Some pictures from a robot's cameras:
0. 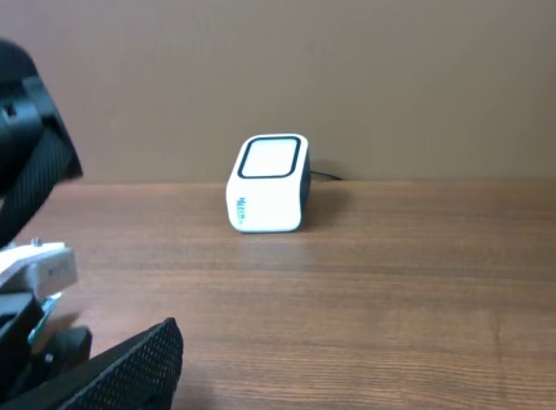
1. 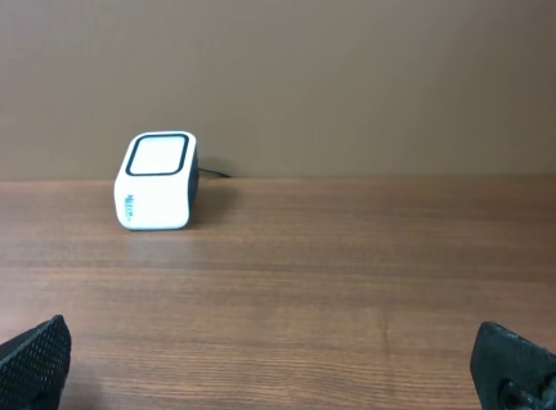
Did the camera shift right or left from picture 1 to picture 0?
left
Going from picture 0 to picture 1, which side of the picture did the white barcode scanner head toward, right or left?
left
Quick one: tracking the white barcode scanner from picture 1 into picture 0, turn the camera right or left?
right
